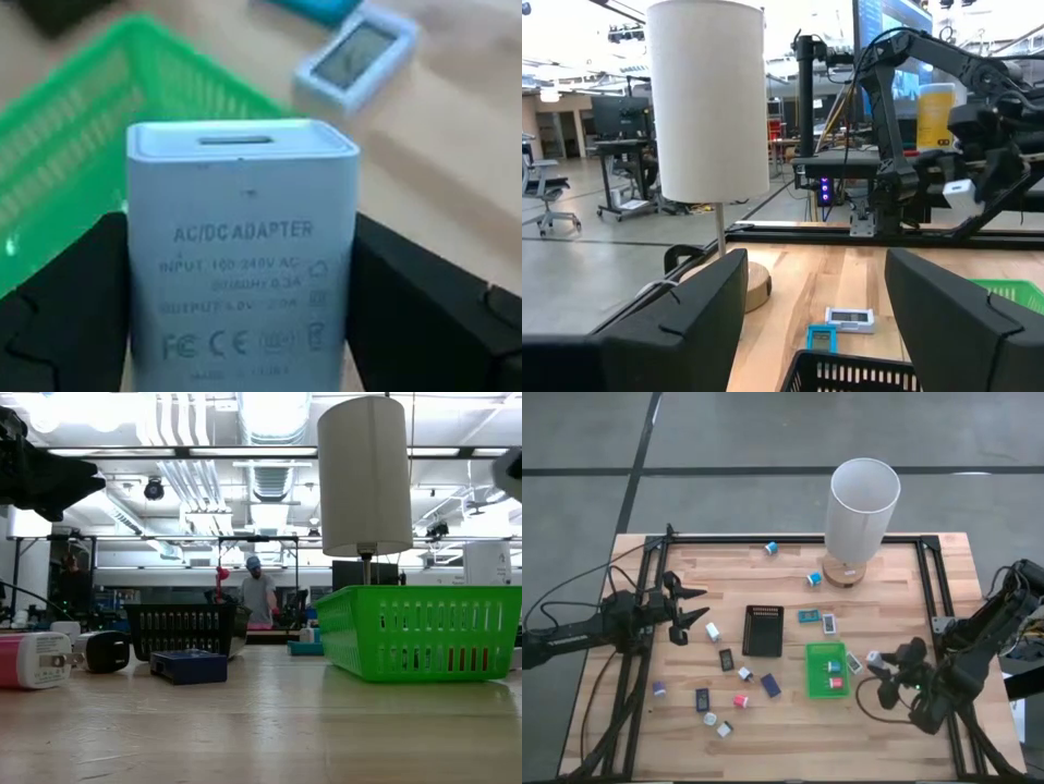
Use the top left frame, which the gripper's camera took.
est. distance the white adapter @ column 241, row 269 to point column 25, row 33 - 328 mm
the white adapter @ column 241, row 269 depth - 94 mm
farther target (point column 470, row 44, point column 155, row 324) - point column 470, row 44
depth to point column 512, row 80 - 307 mm
